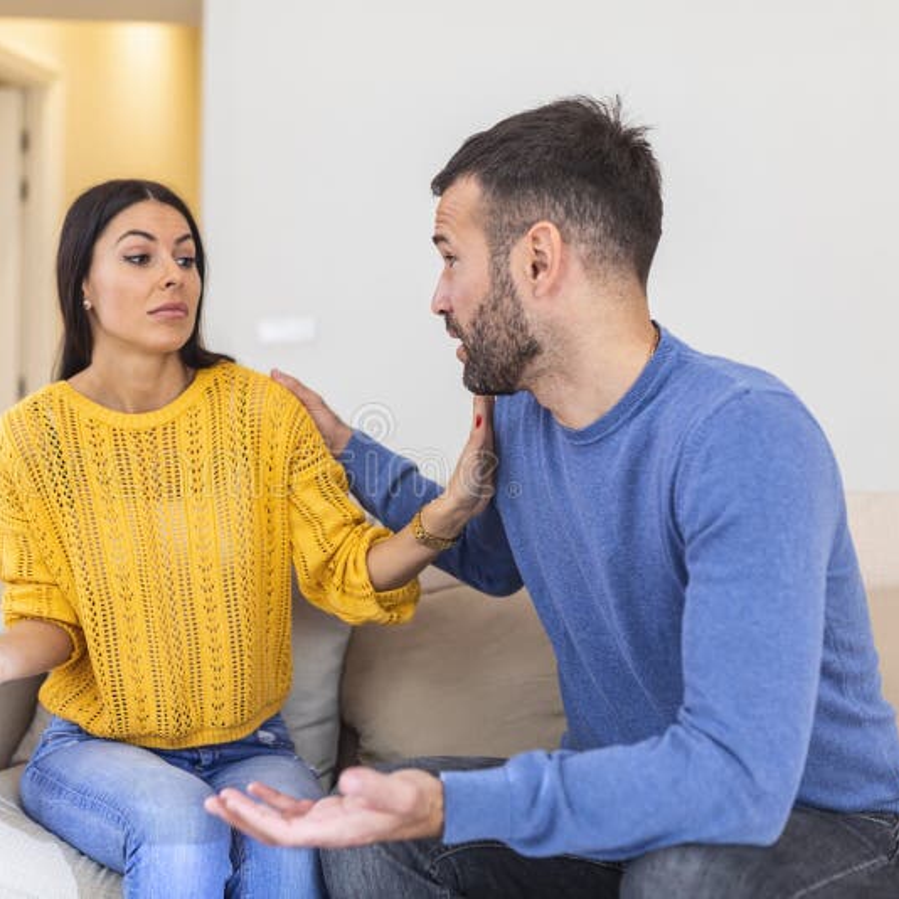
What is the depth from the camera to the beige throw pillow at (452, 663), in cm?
189.4
